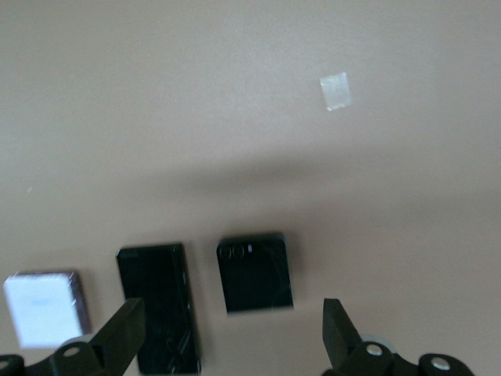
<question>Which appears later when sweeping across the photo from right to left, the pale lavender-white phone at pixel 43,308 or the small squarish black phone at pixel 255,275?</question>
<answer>the pale lavender-white phone</answer>
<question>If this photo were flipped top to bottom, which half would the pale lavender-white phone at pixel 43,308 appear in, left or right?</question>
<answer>left</answer>
